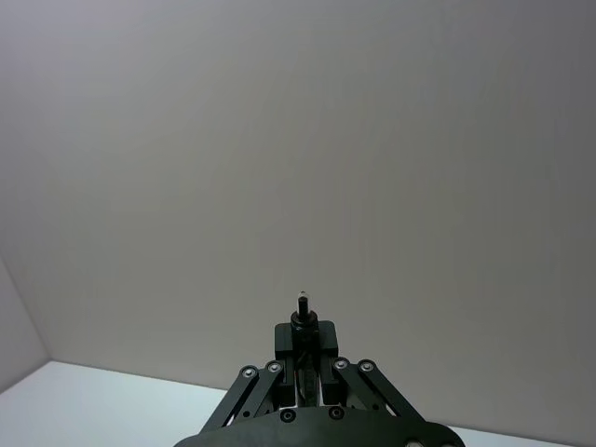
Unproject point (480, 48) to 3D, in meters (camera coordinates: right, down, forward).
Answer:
(0.148, -0.141, 0.293)

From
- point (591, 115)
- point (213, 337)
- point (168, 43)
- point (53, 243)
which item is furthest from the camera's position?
point (53, 243)

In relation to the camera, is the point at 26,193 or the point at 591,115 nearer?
the point at 591,115

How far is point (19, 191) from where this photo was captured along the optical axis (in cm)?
63.7

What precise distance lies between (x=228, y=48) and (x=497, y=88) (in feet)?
0.865

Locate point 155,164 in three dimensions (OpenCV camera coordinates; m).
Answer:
(-0.186, -0.079, 0.483)

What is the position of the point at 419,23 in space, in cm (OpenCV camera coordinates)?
(10.4, -16.9, 30.6)

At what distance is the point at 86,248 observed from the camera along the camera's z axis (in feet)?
1.997

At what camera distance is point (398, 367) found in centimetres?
40.7

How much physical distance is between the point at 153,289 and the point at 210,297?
0.114 metres

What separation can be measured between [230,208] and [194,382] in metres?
0.312

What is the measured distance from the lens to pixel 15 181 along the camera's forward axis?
0.632 metres

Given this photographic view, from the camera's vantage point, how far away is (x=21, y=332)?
723mm

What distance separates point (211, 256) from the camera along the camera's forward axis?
48.8 centimetres

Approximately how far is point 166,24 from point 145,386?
1.779 ft

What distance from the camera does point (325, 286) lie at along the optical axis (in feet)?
1.379

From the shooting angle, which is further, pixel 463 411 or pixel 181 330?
pixel 181 330

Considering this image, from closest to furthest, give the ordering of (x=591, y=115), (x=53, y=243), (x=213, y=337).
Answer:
(x=591, y=115)
(x=213, y=337)
(x=53, y=243)

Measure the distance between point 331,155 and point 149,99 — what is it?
246mm

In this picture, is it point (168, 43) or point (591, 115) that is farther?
point (168, 43)

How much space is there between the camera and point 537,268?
0.318 meters

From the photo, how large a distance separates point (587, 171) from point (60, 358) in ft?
3.050

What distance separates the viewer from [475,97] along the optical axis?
0.304 meters
